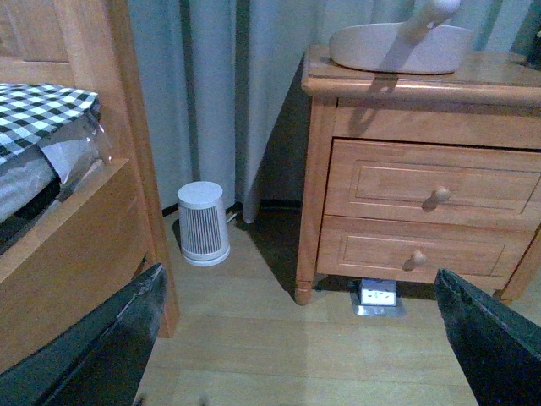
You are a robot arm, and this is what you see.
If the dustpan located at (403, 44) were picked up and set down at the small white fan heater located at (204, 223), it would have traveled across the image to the left.
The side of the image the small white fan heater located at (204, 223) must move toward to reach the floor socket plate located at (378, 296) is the right.
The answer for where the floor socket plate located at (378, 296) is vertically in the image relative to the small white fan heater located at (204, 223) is down.
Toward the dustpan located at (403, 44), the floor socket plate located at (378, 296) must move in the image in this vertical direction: up.
